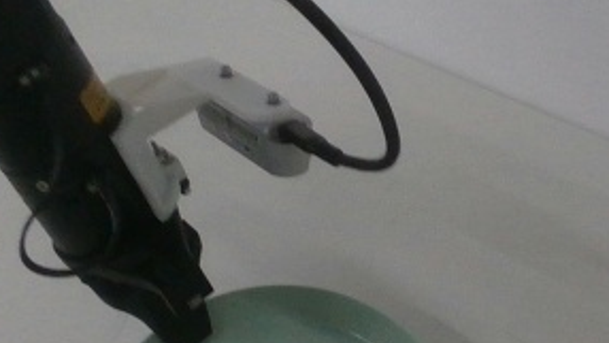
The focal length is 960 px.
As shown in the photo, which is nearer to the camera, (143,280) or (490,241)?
(143,280)

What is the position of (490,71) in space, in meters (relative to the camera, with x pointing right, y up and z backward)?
(0.148, 0.080, -0.761)

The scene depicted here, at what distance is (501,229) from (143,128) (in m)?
0.287

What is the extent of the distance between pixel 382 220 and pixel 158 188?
23.1cm

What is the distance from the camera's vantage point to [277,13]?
841 mm

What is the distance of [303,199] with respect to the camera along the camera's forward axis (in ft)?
2.183

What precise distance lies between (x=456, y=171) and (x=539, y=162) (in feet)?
0.199

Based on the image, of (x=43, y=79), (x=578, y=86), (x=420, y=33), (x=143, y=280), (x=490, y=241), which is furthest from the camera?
(x=420, y=33)

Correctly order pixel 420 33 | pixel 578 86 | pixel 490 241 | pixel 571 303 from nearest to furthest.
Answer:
pixel 571 303 < pixel 490 241 < pixel 578 86 < pixel 420 33

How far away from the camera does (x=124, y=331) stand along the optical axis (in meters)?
0.590

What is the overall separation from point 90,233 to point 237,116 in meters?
0.085

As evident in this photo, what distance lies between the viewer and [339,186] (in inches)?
26.47

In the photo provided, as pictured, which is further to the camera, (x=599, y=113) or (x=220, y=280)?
(x=599, y=113)

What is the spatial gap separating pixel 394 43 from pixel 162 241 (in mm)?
407

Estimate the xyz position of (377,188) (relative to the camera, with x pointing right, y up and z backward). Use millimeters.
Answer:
(51, -12, -670)

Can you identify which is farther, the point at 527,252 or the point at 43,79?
the point at 527,252

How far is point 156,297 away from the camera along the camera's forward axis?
0.472 metres

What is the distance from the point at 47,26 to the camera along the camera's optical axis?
0.396m

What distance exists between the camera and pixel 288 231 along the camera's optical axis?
64.4cm

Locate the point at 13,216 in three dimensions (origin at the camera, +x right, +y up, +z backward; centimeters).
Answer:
(-19.6, -3.1, -67.2)

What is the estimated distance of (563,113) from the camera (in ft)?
2.405

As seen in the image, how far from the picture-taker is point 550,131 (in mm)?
706

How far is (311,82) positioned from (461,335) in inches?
10.66
